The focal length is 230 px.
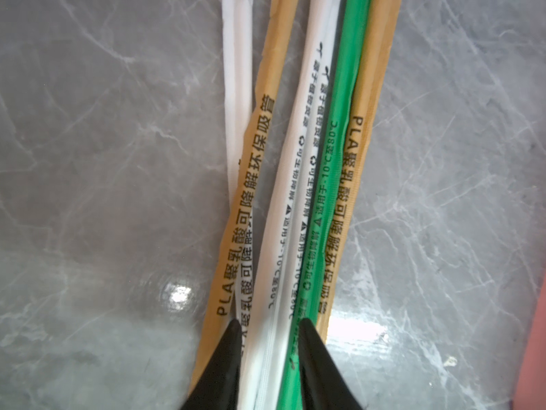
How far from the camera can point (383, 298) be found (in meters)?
0.121

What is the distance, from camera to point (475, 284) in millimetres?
125

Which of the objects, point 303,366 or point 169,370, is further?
point 169,370

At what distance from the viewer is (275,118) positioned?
10.8cm

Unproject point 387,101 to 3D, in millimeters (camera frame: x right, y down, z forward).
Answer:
(56, -47, 112)

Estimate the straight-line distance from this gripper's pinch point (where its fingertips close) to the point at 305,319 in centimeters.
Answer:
1.4

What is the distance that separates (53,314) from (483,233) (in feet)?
0.717

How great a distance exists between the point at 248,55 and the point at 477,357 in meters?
0.192

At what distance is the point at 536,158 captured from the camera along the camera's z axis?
0.121m

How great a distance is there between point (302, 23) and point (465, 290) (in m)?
0.154

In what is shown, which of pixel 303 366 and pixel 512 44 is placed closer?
pixel 303 366

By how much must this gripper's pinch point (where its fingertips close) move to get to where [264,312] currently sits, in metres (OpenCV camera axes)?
(-0.004, -0.002, 0.014)

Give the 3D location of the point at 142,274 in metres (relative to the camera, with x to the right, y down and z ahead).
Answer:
(-0.062, 0.031, 0.110)

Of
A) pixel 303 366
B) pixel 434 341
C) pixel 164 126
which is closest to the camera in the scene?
pixel 303 366

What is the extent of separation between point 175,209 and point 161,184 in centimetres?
1.3

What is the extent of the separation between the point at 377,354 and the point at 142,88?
6.73 inches

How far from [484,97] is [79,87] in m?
0.193

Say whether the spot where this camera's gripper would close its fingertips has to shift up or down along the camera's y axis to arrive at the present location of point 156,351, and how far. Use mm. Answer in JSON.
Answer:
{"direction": "down", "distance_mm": 18}

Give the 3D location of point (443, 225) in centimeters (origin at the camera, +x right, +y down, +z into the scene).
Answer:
(8.9, 1.0, 12.0)

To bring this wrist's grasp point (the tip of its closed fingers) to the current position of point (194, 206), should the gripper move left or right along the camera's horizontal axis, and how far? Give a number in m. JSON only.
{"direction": "left", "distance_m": 0.038}

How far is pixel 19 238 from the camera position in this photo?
0.104 meters

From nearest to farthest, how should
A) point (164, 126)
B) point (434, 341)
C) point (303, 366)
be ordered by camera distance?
1. point (303, 366)
2. point (164, 126)
3. point (434, 341)

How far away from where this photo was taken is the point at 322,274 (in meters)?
0.111

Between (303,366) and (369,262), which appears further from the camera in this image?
(369,262)

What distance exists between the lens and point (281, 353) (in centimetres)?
11.3

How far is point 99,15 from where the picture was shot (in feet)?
0.323

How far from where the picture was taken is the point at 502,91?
0.116 meters
